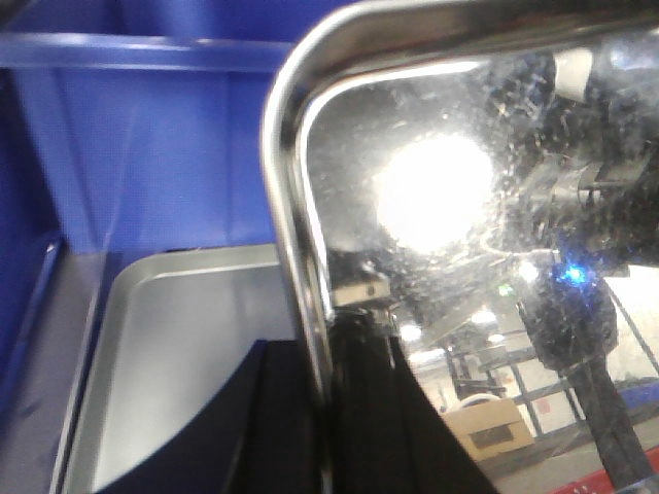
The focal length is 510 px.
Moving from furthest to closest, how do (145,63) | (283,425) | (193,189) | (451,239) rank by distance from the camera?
1. (193,189)
2. (145,63)
3. (451,239)
4. (283,425)

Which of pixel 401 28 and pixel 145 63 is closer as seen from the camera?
pixel 401 28

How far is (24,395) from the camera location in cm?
31.2

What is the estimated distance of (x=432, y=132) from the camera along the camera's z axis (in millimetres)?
146

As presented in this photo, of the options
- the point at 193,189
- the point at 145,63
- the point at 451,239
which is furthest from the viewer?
the point at 193,189

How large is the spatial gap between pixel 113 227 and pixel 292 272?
12.34 inches

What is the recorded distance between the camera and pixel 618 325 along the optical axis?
0.19 meters

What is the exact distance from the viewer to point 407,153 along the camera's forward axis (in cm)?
14.6

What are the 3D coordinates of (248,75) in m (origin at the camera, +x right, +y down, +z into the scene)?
(-0.044, -0.092, 0.317)

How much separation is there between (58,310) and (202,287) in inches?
4.02

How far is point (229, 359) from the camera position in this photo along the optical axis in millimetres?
351

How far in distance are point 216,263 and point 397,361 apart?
1.092 feet

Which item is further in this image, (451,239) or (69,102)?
(69,102)

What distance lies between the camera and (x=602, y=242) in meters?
0.18

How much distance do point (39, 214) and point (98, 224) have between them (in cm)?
4.9

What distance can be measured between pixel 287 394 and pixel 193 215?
1.036 feet

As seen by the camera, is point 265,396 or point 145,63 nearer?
point 265,396

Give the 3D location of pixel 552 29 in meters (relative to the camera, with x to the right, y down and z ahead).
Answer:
(0.068, -0.057, 0.149)

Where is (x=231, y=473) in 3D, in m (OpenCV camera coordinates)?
(-0.012, 0.033, 0.067)

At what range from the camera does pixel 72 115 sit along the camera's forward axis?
0.32 meters

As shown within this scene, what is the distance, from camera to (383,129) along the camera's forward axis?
0.14 m

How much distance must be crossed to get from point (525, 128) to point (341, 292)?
73 millimetres

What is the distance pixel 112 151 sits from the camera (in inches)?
13.58
